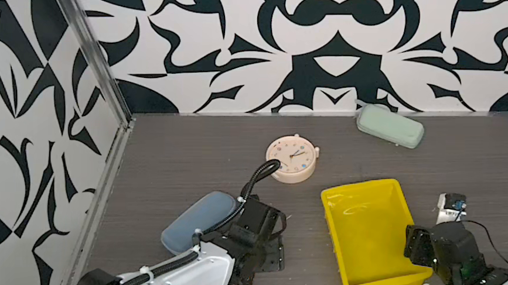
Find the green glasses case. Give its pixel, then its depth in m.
(405, 132), 1.168 m
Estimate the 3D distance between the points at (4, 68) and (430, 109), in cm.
100.8
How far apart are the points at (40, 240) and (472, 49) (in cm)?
109.2
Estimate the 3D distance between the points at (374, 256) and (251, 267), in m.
0.34
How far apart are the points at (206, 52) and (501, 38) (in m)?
0.74
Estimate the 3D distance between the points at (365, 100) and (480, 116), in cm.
33.0
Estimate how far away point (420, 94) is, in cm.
123.4
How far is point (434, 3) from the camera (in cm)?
103.3
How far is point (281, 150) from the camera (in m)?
1.12
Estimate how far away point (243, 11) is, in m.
1.04
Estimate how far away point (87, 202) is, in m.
1.11
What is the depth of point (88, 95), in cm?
112.9
